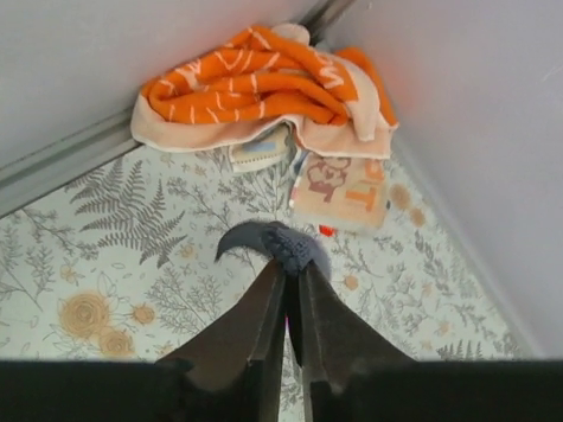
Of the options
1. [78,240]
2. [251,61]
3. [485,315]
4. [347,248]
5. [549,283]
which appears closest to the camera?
[78,240]

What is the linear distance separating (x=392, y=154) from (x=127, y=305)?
1.428 ft

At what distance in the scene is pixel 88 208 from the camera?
0.520 metres

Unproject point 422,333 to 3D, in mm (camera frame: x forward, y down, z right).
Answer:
(688, 167, 193)

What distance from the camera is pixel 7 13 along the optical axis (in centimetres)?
29.8

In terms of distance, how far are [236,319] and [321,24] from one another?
0.704 m

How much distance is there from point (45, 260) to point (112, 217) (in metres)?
0.075

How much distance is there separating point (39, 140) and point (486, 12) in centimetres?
51.1

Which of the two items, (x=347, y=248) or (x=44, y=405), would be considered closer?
(x=44, y=405)

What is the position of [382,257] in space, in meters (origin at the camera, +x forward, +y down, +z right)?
(0.689, 0.064, 0.138)

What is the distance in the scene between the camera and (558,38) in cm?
53.8

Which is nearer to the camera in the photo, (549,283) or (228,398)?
(228,398)

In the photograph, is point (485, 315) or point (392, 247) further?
point (485, 315)

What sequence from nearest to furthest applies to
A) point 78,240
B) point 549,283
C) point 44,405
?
point 44,405 → point 78,240 → point 549,283

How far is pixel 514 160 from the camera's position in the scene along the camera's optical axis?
649 millimetres

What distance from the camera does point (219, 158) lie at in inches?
23.95

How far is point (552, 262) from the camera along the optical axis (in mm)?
689

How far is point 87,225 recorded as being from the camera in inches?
20.27

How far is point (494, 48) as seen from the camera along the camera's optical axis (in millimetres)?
591

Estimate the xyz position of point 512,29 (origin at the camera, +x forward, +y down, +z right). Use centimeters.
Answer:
(56.6, -20.8, 26.4)

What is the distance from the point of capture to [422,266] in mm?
721

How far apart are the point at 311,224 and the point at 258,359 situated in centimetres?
56.7

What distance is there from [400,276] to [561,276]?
227 millimetres
